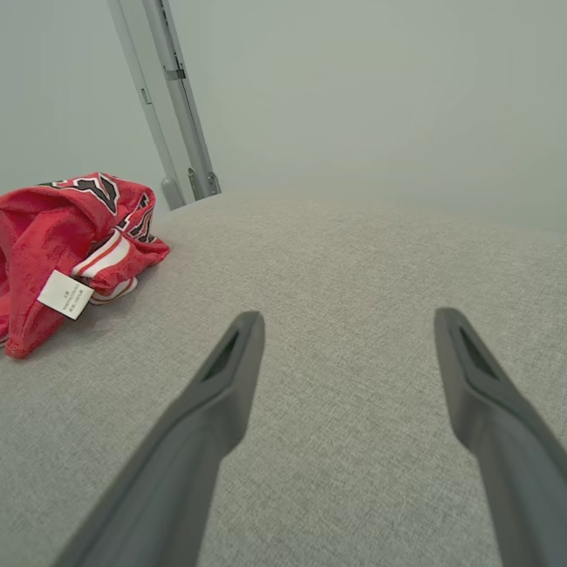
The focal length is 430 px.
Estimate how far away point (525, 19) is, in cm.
57.2
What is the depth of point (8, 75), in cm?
82.6
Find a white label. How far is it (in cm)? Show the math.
Location: (64, 293)
Edge pixels: (45, 284), (84, 305)
Size in the image = sqrt((84 - 45)^2 + (305 - 284)^2) = 44 px
Physical size: about 3.3 cm
Depth = focal length * physical size / size in the image = 430 * 3.3 / 44 = 32.2 cm
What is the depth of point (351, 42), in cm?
74.9
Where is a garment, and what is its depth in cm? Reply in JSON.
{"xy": [67, 226], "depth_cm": 34.1}
